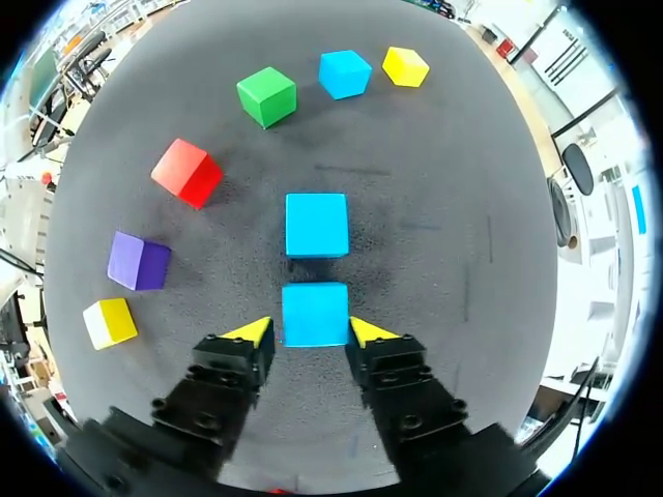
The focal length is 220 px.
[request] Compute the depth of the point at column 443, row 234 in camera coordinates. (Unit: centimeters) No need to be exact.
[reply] 14 cm.
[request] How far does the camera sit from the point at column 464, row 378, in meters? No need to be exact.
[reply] 0.13 m.
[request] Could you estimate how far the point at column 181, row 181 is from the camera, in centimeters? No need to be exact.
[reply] 10 cm.
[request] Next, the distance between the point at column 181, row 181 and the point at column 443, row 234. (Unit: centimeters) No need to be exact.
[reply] 17 cm.
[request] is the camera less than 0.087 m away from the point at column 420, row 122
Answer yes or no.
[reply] No.
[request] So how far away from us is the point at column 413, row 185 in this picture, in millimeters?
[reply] 144 mm.
